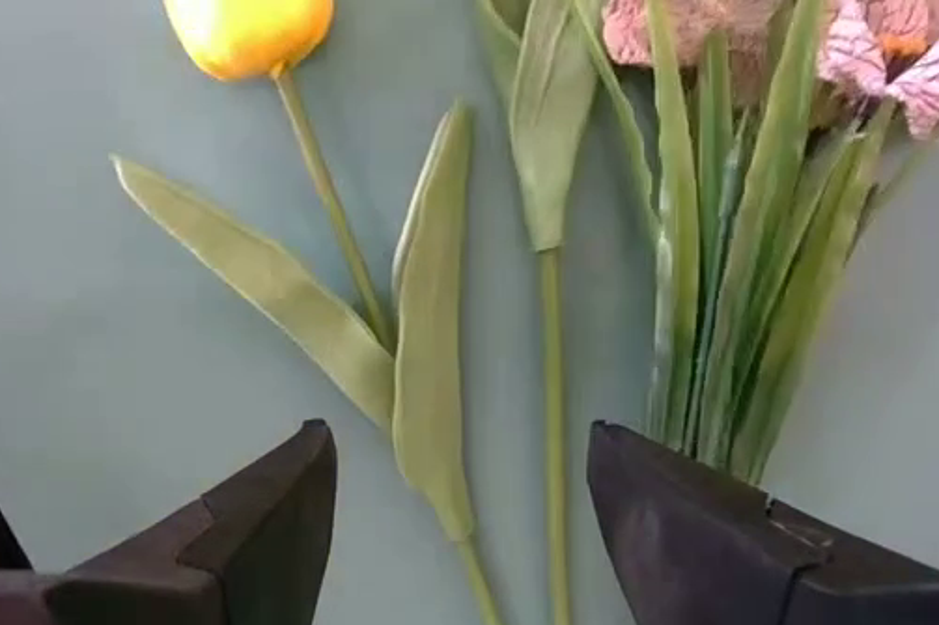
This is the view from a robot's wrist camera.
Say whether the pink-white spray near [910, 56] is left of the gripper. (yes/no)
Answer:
No.
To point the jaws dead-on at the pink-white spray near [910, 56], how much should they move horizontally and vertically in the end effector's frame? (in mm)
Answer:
Right 87 millimeters; up 68 millimeters.
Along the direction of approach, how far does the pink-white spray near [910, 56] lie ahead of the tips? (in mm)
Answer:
32 millimeters.
